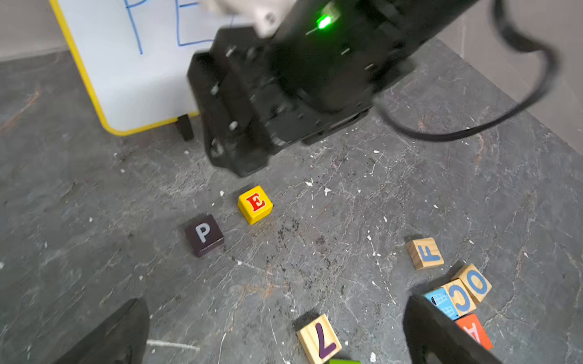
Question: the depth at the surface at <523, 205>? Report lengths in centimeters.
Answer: Roughly 42.8 centimeters.

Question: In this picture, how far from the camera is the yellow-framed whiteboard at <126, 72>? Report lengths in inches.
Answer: Roughly 10.5 inches.

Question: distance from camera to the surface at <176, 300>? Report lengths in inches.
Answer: Roughly 9.9 inches.

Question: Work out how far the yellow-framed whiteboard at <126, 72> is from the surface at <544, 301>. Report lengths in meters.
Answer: Roughly 0.545 meters.

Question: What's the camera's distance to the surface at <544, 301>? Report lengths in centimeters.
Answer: Roughly 35.3 centimeters.

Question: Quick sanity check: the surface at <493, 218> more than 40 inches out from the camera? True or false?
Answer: False.

